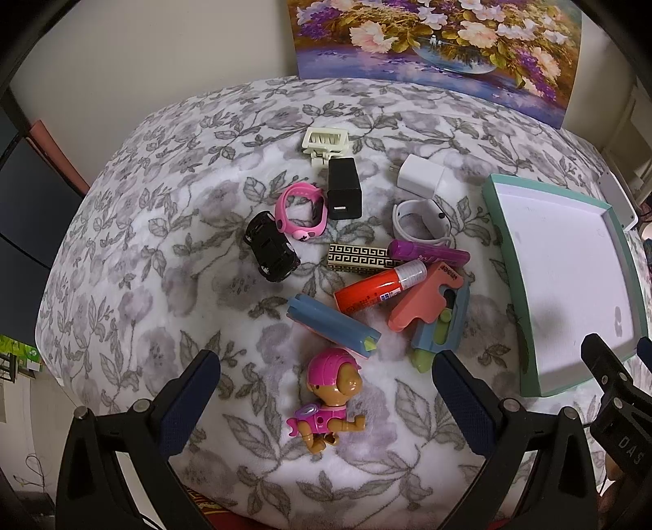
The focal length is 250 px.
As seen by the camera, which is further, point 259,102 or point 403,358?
point 259,102

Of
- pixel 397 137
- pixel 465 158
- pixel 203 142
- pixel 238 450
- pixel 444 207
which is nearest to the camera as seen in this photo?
pixel 238 450

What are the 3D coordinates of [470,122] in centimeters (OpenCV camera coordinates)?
(22.9, -24.9, 28.7)

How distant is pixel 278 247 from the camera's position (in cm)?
20.6

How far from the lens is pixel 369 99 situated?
0.33 m

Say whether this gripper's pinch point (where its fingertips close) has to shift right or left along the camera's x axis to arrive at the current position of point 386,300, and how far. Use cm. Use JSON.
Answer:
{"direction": "right", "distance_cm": 5.2}

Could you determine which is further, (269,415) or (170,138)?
(170,138)

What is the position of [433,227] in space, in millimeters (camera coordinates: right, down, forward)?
(99, -48, 210)

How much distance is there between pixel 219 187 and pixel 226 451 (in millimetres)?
292

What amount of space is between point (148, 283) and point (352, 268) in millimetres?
233

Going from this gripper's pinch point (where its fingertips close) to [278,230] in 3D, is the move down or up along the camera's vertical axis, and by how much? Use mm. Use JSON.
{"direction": "up", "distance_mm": 77}

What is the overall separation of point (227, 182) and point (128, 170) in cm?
30.6

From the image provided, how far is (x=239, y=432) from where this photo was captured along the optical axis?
0.573 ft

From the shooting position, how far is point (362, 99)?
330 mm

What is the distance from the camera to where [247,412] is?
18.1 cm

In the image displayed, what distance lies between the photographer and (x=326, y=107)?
328 millimetres

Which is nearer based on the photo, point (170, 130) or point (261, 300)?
point (261, 300)

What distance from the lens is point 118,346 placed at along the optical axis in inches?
8.49

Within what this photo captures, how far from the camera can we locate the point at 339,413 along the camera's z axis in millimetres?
156

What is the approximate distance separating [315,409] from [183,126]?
21.12 inches

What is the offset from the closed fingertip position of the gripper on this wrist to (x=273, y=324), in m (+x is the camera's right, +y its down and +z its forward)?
(-0.044, 0.003, 0.078)

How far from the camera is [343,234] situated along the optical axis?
234 mm

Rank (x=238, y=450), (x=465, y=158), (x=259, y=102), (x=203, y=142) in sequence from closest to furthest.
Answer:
(x=238, y=450)
(x=465, y=158)
(x=203, y=142)
(x=259, y=102)

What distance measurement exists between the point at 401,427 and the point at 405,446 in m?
0.02

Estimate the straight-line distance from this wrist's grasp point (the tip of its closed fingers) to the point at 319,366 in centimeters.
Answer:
3.8

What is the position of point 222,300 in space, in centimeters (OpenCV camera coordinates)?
(-9.7, 2.0, 22.3)

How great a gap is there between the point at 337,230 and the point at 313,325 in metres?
0.11
